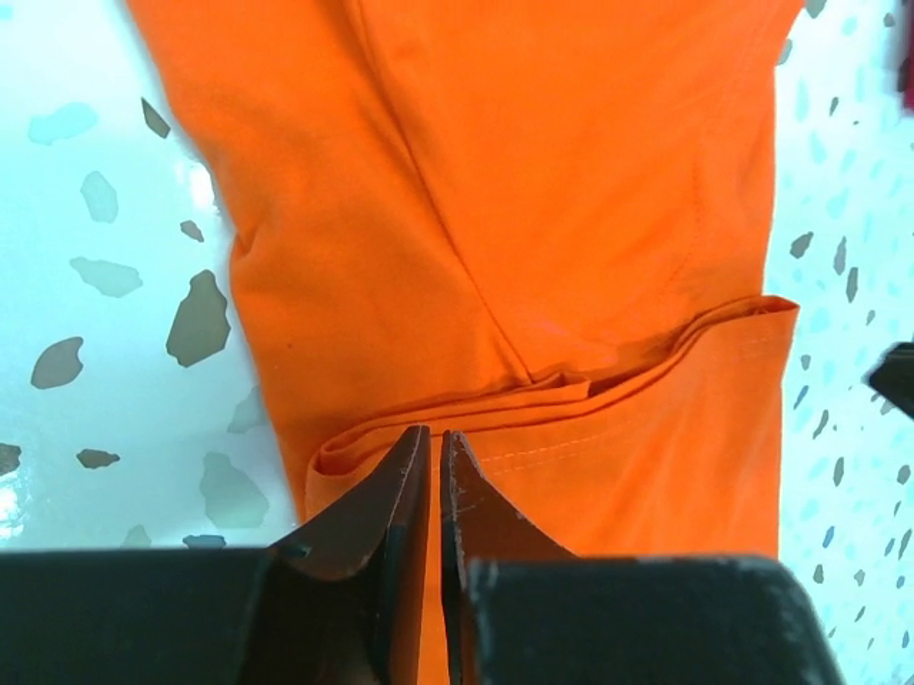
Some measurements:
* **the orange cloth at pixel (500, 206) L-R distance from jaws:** right 19 mm
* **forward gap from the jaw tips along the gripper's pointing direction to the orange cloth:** 62 mm
